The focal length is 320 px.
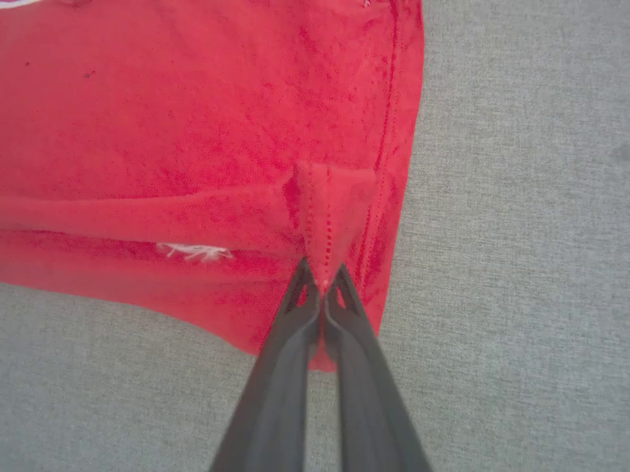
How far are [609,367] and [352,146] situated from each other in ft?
0.528

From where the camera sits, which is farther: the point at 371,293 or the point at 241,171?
the point at 241,171

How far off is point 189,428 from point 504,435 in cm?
15.2

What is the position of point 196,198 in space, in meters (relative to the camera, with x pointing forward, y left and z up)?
(0.170, 0.063, 0.020)

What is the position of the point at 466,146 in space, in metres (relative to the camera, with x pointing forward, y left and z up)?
(0.170, -0.080, 0.047)

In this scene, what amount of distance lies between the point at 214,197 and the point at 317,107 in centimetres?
7.8

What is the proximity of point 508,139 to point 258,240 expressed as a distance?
0.459 feet

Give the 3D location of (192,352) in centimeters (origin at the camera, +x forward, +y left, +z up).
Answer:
(16.7, 6.4, -6.1)

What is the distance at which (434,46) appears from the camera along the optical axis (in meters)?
0.188

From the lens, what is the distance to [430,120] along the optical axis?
0.176 metres

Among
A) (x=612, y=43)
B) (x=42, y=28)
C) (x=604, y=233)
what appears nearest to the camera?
(x=604, y=233)

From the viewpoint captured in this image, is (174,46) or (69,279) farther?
(174,46)

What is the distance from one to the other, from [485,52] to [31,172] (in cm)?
29.4

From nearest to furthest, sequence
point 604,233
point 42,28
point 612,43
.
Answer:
point 604,233 → point 612,43 → point 42,28

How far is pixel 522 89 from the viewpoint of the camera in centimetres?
17.4

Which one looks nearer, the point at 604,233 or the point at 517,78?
the point at 604,233

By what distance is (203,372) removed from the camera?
0.541 feet

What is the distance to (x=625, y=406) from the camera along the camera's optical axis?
0.467 ft

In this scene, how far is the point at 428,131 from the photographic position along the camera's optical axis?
17.5 centimetres

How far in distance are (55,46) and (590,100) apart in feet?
1.160

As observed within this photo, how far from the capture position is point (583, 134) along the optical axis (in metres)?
0.165

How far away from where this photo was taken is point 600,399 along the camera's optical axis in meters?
0.144

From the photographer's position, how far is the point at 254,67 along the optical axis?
19.9 cm
